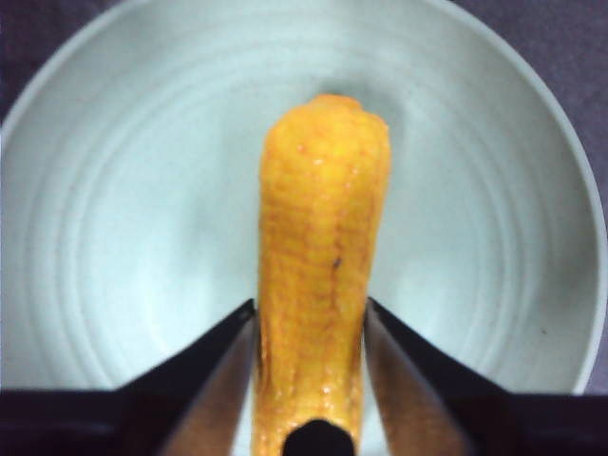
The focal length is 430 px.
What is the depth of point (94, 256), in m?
0.15
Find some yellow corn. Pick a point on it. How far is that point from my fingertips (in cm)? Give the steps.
Where the fingertips would meet: at (311, 309), depth ~ 13.4 cm
Yellow corn: at (326, 159), depth ~ 11.2 cm
Ahead = object depth - fingertip depth = 11.2 - 13.4 = -2.2 cm
Right of the fingertips ~ 0.4 cm
Down from the fingertips ~ -4.4 cm
Distance = sqrt(ahead**2 + right**2 + down**2) = sqrt((-2.2)**2 + 0.4**2 + (-4.4)**2) = 4.9 cm
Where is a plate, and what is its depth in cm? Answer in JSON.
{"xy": [134, 137], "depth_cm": 14.4}
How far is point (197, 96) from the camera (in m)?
0.14
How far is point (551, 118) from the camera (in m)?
0.13
